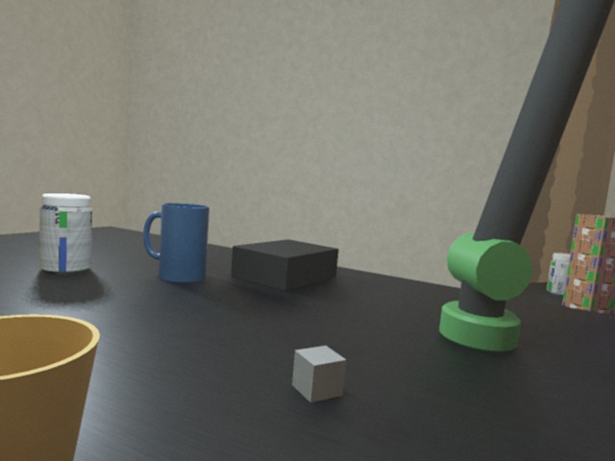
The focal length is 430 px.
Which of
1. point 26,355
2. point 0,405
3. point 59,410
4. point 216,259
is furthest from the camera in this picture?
point 216,259

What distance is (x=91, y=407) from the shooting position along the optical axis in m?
0.301

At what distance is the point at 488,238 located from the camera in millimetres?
476

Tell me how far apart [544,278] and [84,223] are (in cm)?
132.2

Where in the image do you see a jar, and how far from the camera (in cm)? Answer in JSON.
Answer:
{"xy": [65, 233], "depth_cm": 62.4}

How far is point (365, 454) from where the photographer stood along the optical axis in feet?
0.902

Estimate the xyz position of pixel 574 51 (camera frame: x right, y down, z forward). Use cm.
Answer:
(27.9, -18.8, 45.2)

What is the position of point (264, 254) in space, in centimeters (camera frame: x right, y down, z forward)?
(-6.6, 3.6, 66.6)

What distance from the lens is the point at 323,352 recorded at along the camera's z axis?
354 mm

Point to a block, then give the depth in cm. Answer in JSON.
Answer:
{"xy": [318, 373], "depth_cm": 33.3}

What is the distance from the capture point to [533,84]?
1.557 ft

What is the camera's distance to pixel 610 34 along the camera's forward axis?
1.256 m

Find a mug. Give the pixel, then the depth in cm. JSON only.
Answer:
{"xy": [181, 241], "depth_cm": 64.2}

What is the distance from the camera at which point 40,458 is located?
19.9cm

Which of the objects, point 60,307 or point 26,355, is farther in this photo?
point 60,307

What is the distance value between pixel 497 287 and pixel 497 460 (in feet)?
0.718

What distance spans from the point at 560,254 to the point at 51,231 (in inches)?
43.82

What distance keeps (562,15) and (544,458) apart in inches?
17.22

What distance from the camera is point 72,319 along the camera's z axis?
0.818 ft

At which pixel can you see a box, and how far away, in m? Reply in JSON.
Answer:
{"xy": [283, 263], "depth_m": 0.646}

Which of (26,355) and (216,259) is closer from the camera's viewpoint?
(26,355)
